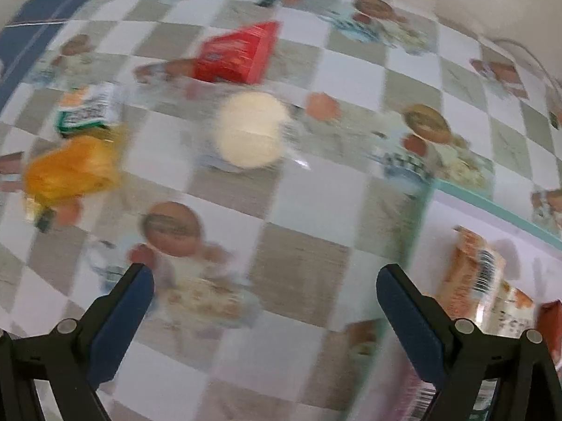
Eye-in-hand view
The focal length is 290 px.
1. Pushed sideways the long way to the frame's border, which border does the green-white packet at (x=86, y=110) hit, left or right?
right
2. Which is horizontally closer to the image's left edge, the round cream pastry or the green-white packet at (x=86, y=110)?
the green-white packet
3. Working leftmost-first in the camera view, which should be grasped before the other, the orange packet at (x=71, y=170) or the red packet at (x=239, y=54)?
the orange packet
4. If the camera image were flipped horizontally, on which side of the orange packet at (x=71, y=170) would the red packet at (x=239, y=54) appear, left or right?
left
